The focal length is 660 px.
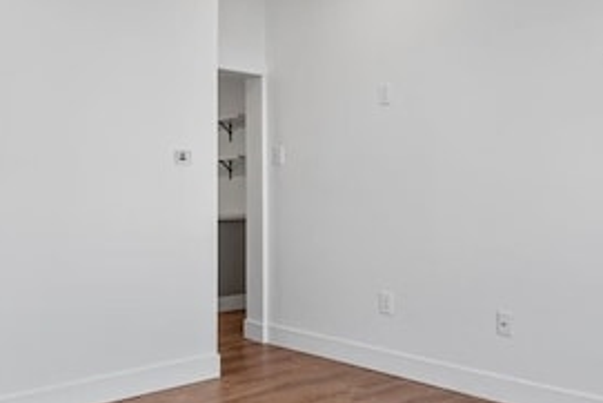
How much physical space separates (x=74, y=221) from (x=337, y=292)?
188 cm

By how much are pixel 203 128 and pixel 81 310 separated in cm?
128

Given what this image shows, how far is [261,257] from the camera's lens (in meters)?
4.89

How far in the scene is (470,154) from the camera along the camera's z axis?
12.5 feet

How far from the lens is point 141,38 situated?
355cm

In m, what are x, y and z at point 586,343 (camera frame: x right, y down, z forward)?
(1.35, 0.69, 3.37)

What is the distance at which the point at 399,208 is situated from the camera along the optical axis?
412 centimetres

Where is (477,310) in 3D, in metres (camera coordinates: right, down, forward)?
(0.95, 0.60, 3.77)

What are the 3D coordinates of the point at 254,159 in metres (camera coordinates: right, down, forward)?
(-0.37, -0.32, 4.93)

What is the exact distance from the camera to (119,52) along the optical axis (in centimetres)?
344

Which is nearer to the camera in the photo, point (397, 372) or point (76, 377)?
point (76, 377)

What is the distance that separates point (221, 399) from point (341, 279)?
126cm

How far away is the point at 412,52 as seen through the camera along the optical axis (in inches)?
160

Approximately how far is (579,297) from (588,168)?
2.07ft

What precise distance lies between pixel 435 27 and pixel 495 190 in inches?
40.0

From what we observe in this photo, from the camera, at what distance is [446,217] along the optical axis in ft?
12.8

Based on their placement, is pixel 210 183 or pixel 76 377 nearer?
pixel 76 377

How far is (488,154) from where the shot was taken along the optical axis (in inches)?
147

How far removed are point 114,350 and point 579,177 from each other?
2.52 m

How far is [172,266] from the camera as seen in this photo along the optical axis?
12.2 ft
